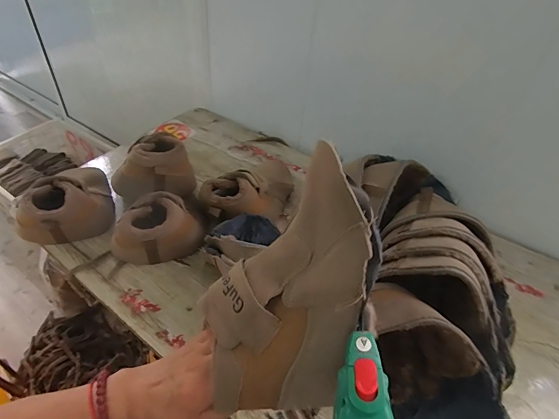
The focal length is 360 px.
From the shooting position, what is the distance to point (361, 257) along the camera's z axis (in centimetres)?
26.3

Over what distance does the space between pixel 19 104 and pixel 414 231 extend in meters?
2.704

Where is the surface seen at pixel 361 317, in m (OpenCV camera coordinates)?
(0.060, 0.080, 0.270)

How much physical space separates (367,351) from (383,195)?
46.0 cm

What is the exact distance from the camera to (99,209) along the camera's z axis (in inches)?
25.94

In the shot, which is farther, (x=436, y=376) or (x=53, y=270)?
(x=53, y=270)

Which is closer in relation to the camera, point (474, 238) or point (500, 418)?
point (500, 418)

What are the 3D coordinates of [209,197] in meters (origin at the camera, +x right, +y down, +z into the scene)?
(-0.129, -0.022, 0.640)

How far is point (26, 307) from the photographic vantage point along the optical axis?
1140 mm

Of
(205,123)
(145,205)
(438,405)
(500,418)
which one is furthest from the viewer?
(205,123)

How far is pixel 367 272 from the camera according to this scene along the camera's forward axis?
0.263 meters

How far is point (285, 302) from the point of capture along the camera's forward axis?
0.288m

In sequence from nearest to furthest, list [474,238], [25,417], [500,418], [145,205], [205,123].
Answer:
[25,417] → [500,418] → [474,238] → [145,205] → [205,123]

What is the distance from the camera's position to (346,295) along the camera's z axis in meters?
0.263

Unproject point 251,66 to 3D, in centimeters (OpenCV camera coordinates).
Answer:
(-7.6, -37.9, 94.3)

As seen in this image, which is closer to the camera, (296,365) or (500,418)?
(296,365)

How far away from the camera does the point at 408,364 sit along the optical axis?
1.704ft

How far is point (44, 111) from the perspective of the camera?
228.1 centimetres

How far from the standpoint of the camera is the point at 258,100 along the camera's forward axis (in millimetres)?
972

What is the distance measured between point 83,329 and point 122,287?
0.595 metres

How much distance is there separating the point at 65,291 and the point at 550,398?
1143 mm

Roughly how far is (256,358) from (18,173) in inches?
59.94

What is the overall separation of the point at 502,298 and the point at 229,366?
0.423m
